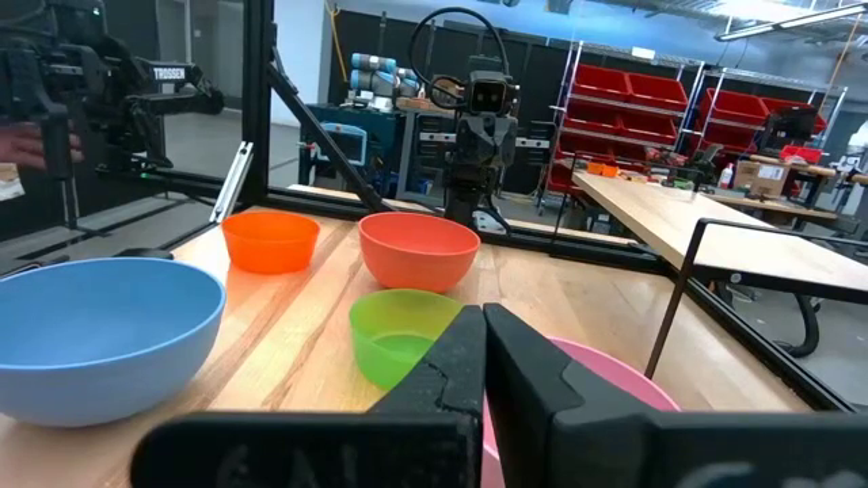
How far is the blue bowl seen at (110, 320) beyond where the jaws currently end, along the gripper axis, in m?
0.20 meters.
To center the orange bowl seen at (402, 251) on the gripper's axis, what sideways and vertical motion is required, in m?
0.05 meters left, 0.11 meters down.
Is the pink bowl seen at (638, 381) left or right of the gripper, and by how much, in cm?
12 centimeters right.
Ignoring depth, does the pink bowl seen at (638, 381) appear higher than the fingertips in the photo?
No.
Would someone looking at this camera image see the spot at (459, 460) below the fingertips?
Yes.
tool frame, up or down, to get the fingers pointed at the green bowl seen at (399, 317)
Down.
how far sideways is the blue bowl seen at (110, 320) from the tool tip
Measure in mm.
266 millimeters left.
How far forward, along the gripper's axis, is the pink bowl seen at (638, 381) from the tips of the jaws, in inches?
6 inches.
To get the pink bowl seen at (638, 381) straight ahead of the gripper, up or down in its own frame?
Down.
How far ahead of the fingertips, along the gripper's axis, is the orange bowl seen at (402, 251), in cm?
33 centimeters.
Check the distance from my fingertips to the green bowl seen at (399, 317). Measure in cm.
33 centimeters.
